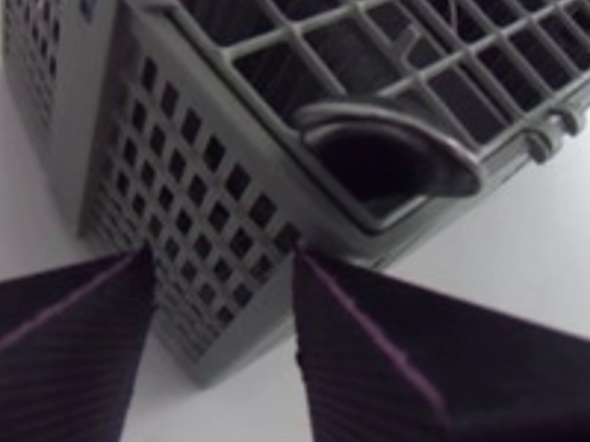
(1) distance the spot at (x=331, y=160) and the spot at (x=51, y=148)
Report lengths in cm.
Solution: About 10.7 cm.
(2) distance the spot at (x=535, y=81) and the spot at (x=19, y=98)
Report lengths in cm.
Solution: About 17.0 cm.
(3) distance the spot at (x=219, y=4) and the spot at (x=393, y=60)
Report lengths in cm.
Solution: About 3.9 cm.
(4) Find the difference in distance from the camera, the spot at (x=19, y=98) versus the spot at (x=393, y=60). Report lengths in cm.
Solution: About 8.0 cm.
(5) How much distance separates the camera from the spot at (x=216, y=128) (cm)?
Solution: About 12.1 cm.
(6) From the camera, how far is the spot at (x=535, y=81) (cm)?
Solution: About 14.6 cm.
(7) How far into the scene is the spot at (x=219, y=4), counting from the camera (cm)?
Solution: About 13.4 cm.
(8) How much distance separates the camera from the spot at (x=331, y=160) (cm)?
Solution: About 11.6 cm.
